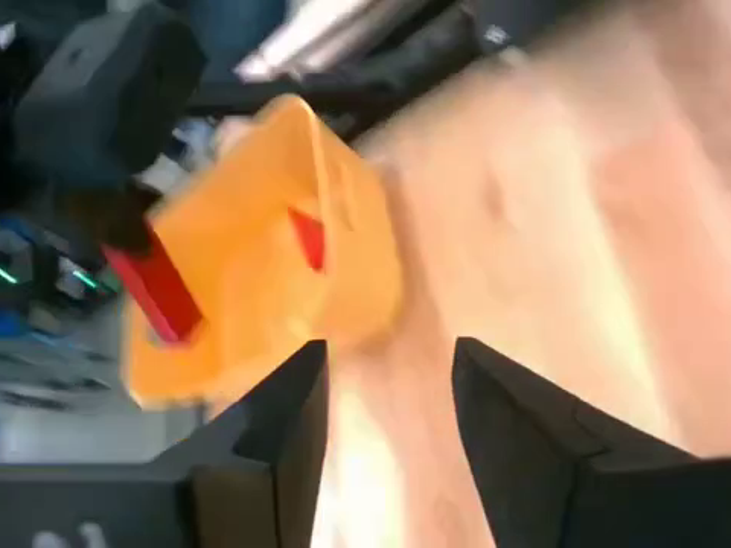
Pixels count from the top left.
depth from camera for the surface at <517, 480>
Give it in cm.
7.4

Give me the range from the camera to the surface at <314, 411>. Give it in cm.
8.3

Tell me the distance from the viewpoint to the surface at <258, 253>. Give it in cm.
40.8

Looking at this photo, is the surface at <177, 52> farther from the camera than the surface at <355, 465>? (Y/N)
N

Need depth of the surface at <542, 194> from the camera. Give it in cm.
25.6

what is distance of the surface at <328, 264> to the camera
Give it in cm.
23.6

